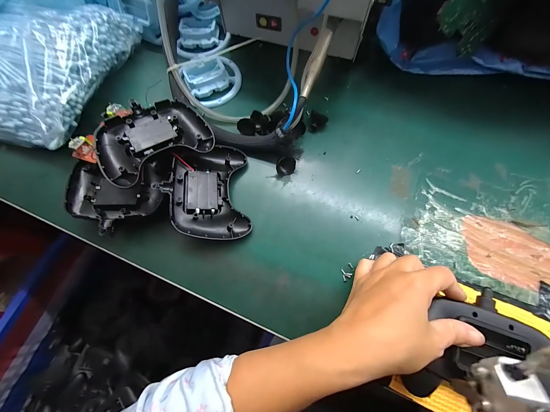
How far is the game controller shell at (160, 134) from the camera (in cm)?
28.6
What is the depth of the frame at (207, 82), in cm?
35.9
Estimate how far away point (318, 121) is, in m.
0.322
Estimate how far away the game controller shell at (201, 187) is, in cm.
28.8
